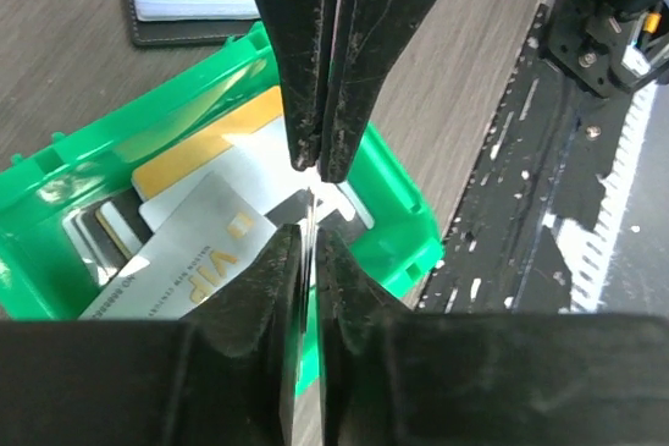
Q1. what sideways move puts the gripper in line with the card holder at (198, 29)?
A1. It comes to 2.3 inches left.

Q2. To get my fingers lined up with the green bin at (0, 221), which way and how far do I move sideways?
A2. 4.0 inches left, approximately.

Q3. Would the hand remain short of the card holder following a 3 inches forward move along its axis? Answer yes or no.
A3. yes

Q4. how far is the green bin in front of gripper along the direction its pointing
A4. Close to 0.6 inches.

